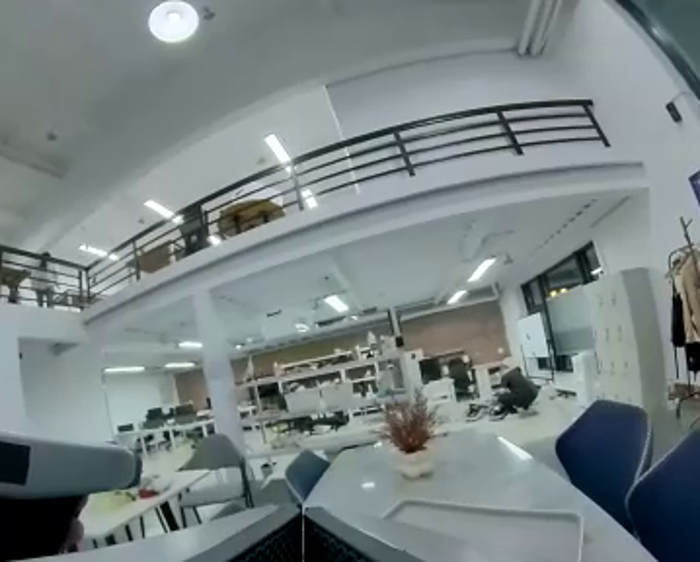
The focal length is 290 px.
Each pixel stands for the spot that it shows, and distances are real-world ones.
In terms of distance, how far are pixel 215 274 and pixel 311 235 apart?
3.961ft

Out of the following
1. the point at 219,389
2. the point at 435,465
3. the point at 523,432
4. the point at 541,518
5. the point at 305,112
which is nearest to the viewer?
the point at 541,518

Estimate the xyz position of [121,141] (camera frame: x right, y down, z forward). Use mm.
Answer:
(-3430, -2457, 3900)

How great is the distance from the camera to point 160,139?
3.969m

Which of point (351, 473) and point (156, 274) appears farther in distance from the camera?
point (156, 274)

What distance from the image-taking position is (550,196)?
9.670 feet

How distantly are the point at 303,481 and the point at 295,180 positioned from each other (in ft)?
11.345

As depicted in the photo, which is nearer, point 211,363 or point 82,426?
point 211,363

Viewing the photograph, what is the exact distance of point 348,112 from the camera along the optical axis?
3.950 metres

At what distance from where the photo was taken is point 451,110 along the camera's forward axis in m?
3.681

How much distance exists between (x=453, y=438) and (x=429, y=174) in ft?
8.679

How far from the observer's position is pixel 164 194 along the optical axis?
5.694 meters

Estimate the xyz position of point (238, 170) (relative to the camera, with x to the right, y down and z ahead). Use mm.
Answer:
(-2162, -2324, 5841)

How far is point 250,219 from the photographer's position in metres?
3.777

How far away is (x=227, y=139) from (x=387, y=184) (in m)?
3.556

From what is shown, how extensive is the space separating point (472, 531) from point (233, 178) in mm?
6698

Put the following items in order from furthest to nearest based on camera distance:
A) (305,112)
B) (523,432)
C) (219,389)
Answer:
(305,112), (523,432), (219,389)

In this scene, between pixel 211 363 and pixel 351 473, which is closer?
pixel 351 473

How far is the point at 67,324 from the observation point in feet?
10.884

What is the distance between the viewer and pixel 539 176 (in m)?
2.984

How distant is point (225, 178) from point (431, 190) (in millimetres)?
4557

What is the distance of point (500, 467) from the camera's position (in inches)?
27.20

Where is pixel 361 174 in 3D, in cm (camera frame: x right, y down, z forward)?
(14.9, -123.9, 354.0)
